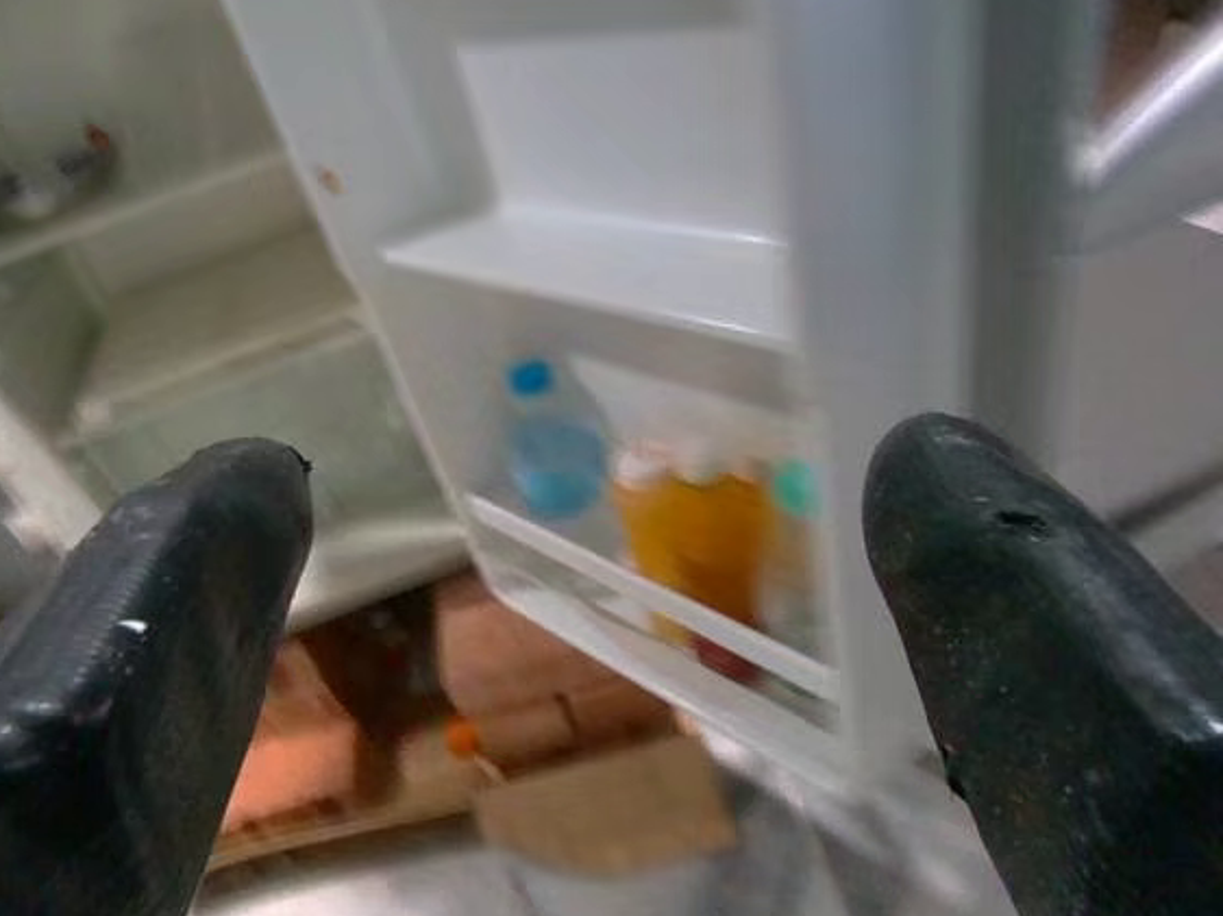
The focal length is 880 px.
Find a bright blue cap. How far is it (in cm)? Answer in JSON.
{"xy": [529, 377], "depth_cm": 61.2}
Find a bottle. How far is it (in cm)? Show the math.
Position in the image: (558, 468)
Edges: (510, 439), (601, 439)
Span in pixels = 601 - 510 = 91 px
Actual span ~ 7.0 cm
Distance from the camera = focal length * actual span / span in pixels = 880 * 7.0 / 91 = 67.7 cm
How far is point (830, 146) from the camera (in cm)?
28.7
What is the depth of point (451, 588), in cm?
92.0
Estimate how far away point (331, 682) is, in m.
0.964
